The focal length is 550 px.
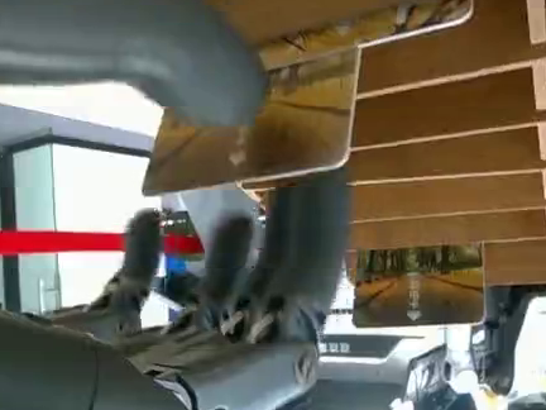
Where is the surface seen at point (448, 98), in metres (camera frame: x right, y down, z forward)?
(0.051, -0.031, 0.163)

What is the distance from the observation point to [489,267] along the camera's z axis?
0.785ft

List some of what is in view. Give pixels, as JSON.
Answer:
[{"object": "glossy printed card", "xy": [273, 128]}]

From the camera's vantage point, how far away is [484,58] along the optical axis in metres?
0.133

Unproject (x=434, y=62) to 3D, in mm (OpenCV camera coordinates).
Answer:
(40, -35, 139)

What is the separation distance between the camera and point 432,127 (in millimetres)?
161

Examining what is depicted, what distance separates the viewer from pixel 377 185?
21.3 cm

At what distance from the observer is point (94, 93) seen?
40.9cm

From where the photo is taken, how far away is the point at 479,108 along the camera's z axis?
15.8 centimetres

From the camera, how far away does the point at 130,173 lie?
3.700 m

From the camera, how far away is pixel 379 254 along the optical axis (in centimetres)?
23.8
